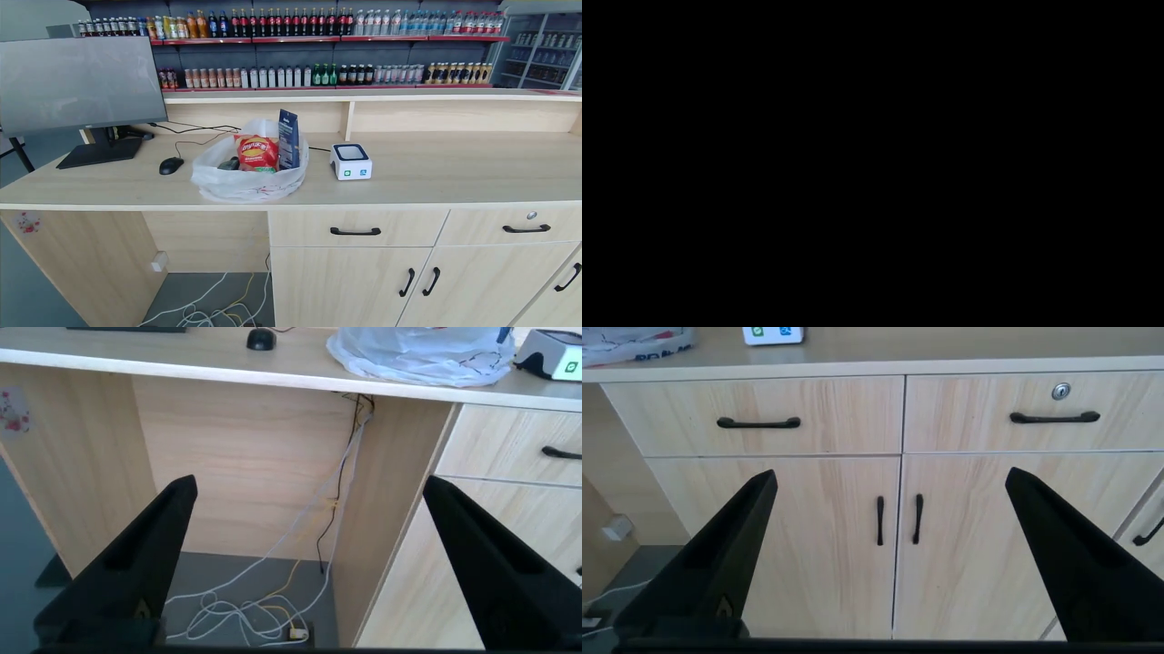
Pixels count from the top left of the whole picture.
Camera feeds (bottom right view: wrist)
Input: depth of the cabinet doors seen at (898, 545)
A rough figure will do.
Output: 26 in.
Input: depth of the surface at (610, 478)
A rough figure will do.
Output: 45 in.
Input: depth of the surface at (931, 473)
A rough figure will do.
Output: 21 in.
Input: depth of the surface at (1087, 614)
A rough figure will do.
Output: 3 in.
